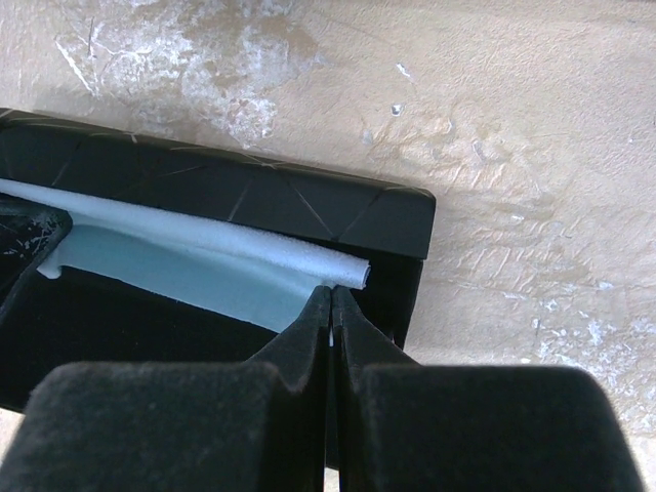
**Can you tell how far the spot at (x=275, y=93) is from the camera?
a) 5.8 inches
b) 4.0 inches
c) 2.7 inches**
a

**From the camera, how far is the spot at (x=475, y=25)?
a) 3.1 inches
b) 9.0 inches
c) 5.3 inches**
c

**What's the depth to the spot at (x=342, y=68)?
a) 2.5 inches
b) 1.2 inches
c) 5.6 inches**
c

**Say how far the spot at (x=50, y=114) is from the spot at (x=275, y=93).
a) 6.5 inches
b) 3.6 inches**
b

**Say the depth of the spot at (x=26, y=324).
a) 5.8 inches
b) 3.1 inches**
a

**which one is more distant the spot at (x=50, y=114) or the spot at (x=15, y=231)
a) the spot at (x=50, y=114)
b) the spot at (x=15, y=231)**
a

**what is distance of the spot at (x=125, y=74) to the camera
a) 3.2 inches
b) 11.0 inches
c) 5.9 inches
d) 20.6 inches**
c

